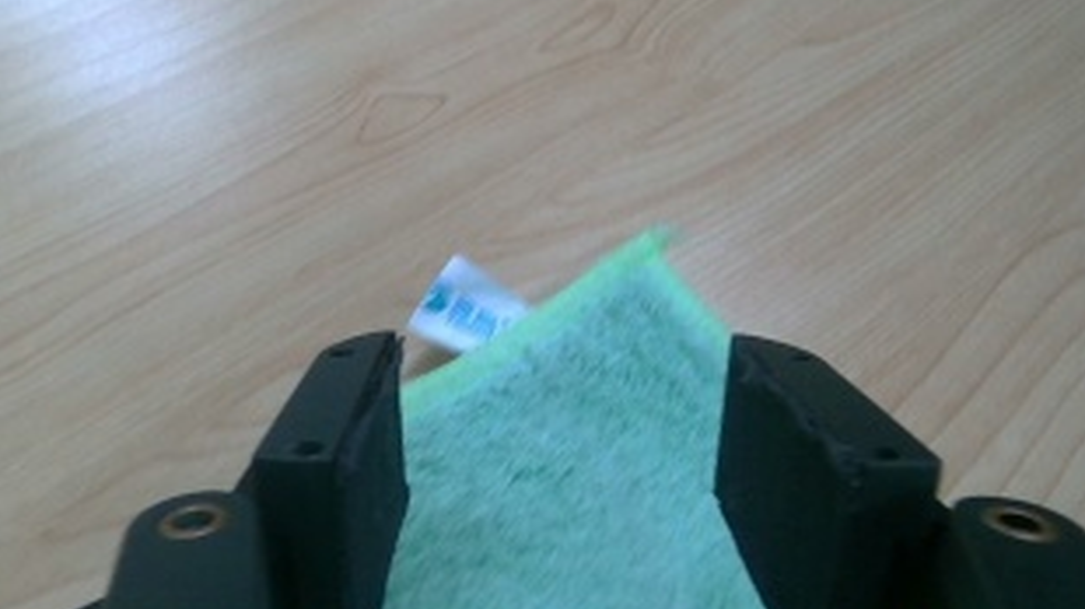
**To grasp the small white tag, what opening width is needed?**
18 millimetres

